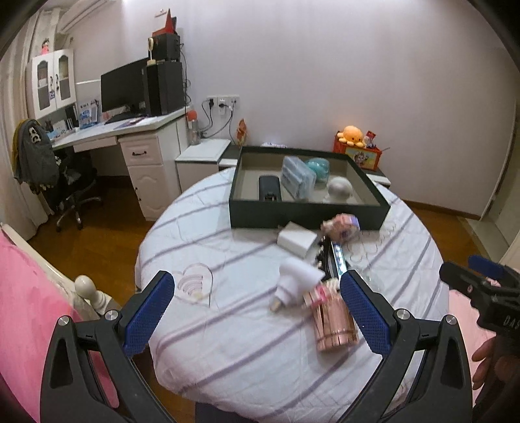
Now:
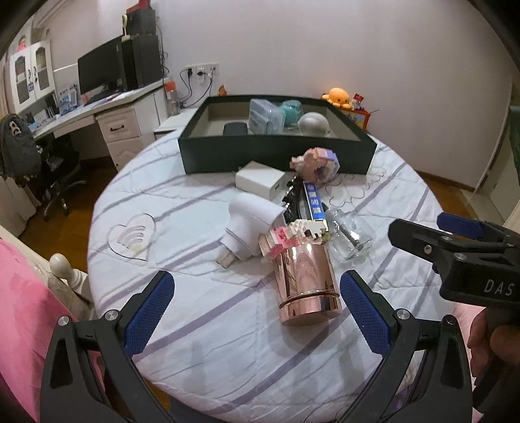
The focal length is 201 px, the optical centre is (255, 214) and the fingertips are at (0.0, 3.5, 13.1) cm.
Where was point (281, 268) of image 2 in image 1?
[319, 314]
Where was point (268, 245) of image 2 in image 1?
[311, 299]
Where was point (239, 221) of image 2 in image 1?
[289, 280]
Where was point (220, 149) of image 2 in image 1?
[264, 211]
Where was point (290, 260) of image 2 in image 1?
[326, 309]
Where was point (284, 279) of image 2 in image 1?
[322, 322]
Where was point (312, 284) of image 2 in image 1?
[341, 325]
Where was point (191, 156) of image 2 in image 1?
[239, 214]
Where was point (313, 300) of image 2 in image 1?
[341, 336]
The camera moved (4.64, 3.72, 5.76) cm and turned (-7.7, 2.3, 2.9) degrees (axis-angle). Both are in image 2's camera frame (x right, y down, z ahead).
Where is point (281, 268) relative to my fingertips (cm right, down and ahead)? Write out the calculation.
In image 1: (319, 314)
Lens distortion: too large to triangulate
Depth ~ 14.1 cm
Right of the camera = (x - centre x) * depth / focal length = (281 - 255) * 14.1 / 201 = 1.8 cm
Down from the camera = (y - centre y) * depth / focal length = (268 - 214) * 14.1 / 201 = 3.8 cm
Offset = (right, down, depth) - fingertips = (1.8, 3.8, 14.1) - (0.0, 3.5, 13.1) = (1.8, 0.3, 1.0) cm
Between the fingers? maybe
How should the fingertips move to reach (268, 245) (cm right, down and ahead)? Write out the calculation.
In image 1: (311, 299)
Lens distortion: too large to triangulate
Depth ~ 15.1 cm
Right of the camera = (x - centre x) * depth / focal length = (268 - 255) * 15.1 / 201 = 1.0 cm
Down from the camera = (y - centre y) * depth / focal length = (245 - 214) * 15.1 / 201 = 2.3 cm
Offset = (right, down, depth) - fingertips = (1.0, 2.3, 15.1) - (0.0, 3.5, 13.1) = (1.0, -1.2, 2.0) cm
Between the fingers? no
